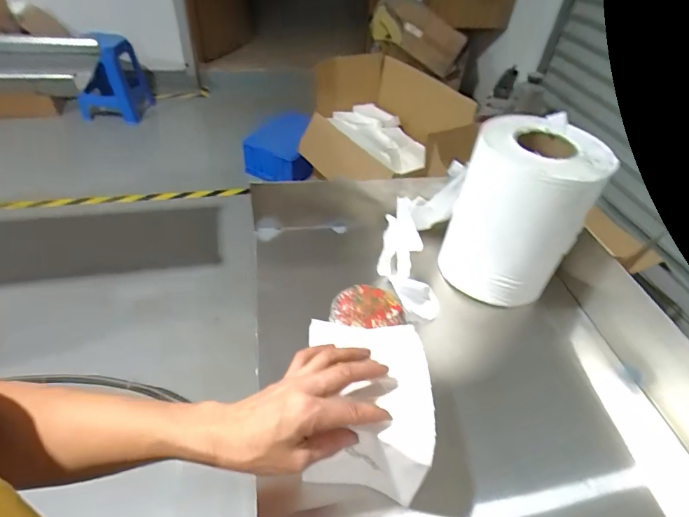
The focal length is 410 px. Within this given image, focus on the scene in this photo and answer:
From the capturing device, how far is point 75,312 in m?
1.76

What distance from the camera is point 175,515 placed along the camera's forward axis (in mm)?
1128

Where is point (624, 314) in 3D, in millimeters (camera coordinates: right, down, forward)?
(400, 81, 579)

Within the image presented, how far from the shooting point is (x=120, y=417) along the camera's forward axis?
0.32 metres

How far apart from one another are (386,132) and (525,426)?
5.219 feet

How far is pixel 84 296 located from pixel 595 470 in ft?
6.39

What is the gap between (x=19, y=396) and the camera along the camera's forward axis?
31.5 centimetres

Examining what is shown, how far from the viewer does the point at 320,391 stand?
0.34 meters

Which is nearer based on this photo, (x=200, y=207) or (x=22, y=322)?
(x=22, y=322)

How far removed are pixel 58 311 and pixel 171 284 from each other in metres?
0.46

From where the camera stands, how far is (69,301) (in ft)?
5.75

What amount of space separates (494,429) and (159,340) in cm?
145.8

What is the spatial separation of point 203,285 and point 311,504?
1.50 meters

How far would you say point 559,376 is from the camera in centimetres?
101.2

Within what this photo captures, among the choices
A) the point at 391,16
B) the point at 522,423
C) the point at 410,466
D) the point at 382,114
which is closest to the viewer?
the point at 410,466

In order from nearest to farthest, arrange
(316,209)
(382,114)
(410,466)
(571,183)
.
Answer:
(410,466), (571,183), (316,209), (382,114)

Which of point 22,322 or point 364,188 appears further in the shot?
point 22,322

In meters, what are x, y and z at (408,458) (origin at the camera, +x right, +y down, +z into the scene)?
(0.055, 0.172, 0.348)

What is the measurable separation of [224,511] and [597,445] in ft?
3.29

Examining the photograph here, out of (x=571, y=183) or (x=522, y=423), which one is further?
(x=522, y=423)

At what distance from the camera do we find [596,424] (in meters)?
0.98

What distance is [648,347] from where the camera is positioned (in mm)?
552

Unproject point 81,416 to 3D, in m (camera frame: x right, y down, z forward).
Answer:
(-0.205, 0.123, 0.316)
